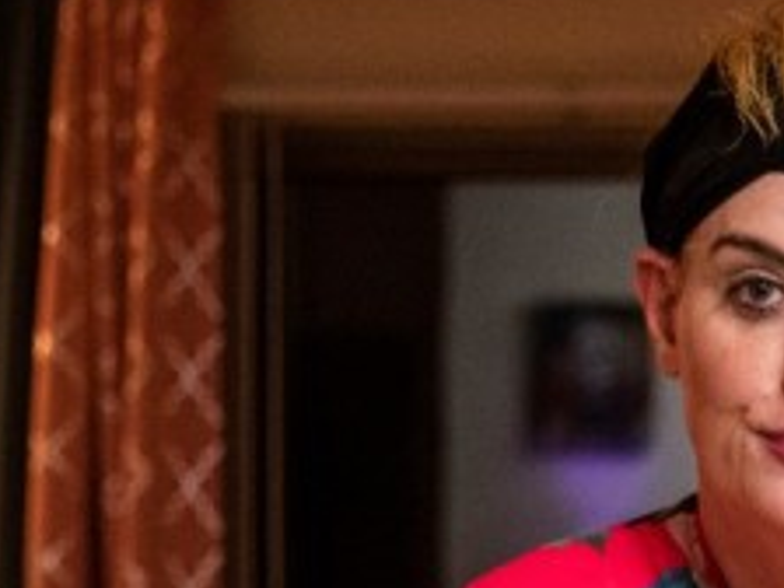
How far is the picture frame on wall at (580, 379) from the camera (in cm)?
497.7
